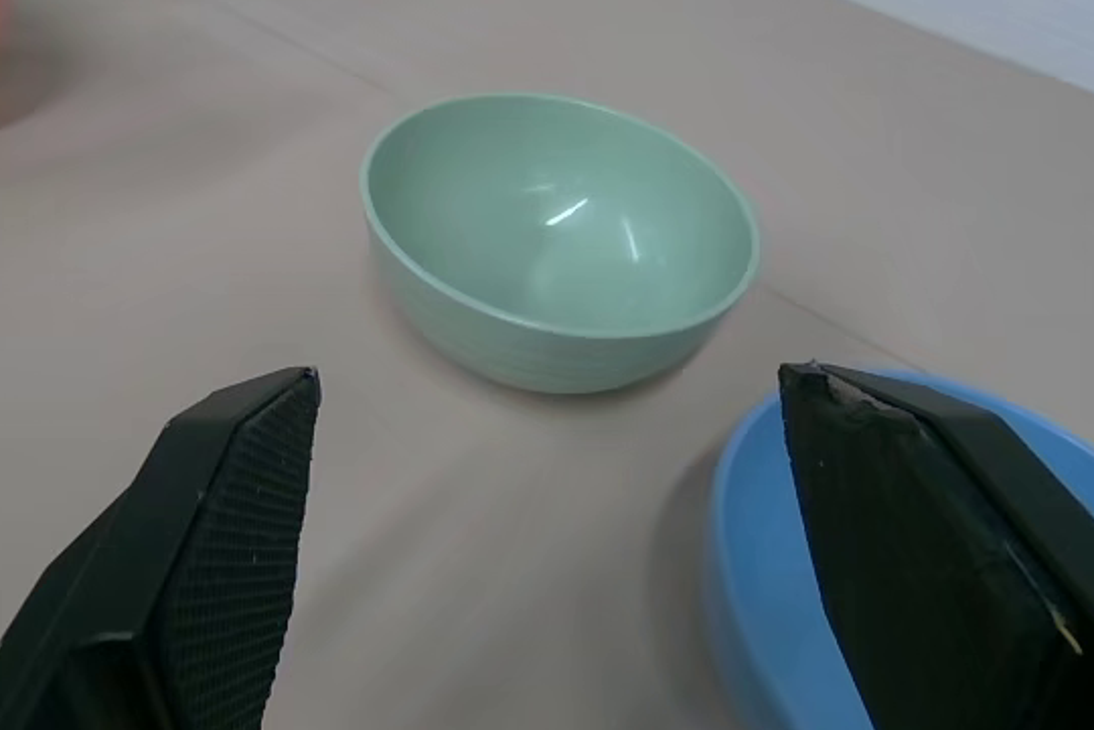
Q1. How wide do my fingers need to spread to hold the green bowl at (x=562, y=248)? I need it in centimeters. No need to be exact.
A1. 12

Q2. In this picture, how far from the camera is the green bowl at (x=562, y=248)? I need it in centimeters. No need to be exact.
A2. 31

